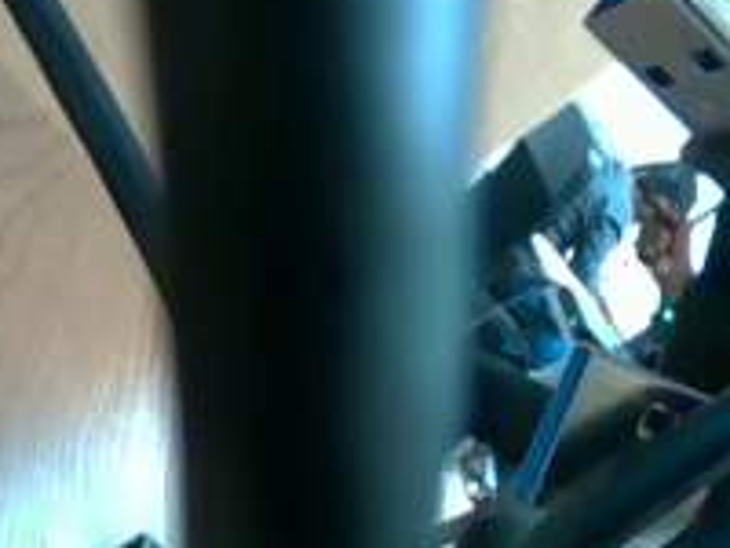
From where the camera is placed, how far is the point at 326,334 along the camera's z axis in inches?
1.97

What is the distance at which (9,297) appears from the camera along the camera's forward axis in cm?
66.1

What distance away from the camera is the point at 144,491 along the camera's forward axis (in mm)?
660

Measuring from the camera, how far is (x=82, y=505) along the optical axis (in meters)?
0.595

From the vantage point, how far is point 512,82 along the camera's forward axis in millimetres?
878

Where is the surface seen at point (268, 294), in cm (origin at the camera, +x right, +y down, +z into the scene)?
(-0.4, 0.1, 4.9)

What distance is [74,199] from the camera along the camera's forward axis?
81.1 centimetres

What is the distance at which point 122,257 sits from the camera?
32.37 inches

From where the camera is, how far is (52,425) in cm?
61.8

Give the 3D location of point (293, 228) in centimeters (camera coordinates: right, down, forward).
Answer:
(-0.3, -0.2, 4.9)

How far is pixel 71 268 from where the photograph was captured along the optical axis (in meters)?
0.745
